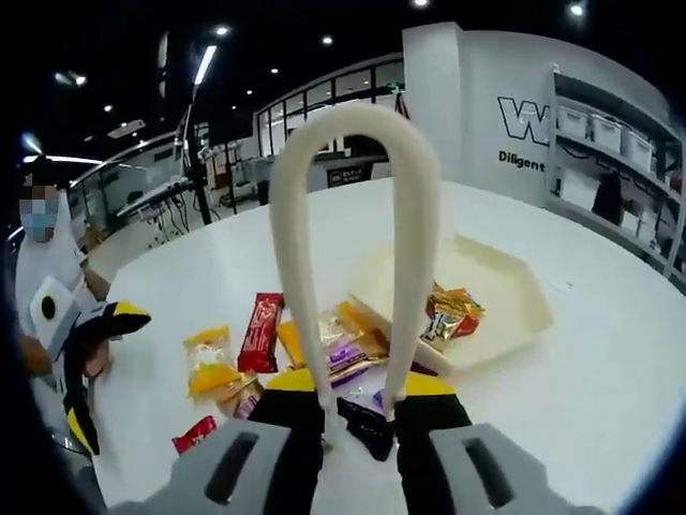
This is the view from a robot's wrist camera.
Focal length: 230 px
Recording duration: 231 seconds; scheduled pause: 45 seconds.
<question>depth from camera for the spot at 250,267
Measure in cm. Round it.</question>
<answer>31 cm from the camera.</answer>
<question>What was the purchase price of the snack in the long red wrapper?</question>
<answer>The price of that snack cannot be determined from the photo.</answer>
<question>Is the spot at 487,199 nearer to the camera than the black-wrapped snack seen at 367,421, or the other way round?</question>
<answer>Looks like the black-wrapped snack seen at 367,421.</answer>
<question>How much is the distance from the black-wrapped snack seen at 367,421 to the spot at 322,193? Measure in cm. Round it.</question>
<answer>It's about 66 cm.</answer>
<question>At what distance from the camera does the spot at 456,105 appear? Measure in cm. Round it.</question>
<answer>It's 167 cm away.</answer>
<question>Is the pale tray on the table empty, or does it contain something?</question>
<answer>The tray contains some wrapped snacks.</answer>
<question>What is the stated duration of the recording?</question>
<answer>231 seconds.</answer>
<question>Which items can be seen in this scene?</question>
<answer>The scene shows a white table with wrapped snacks and a pale tray, a hand-held gripper, a person in a face mask, and shelves holding bins.</answer>
